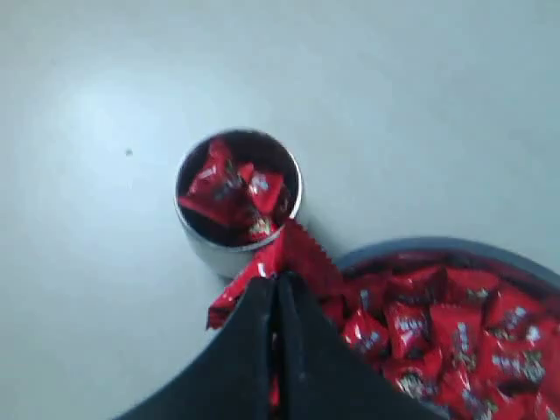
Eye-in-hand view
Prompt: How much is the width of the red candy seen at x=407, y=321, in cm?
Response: 2.3 cm

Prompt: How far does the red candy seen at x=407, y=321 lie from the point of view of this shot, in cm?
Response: 24.1 cm

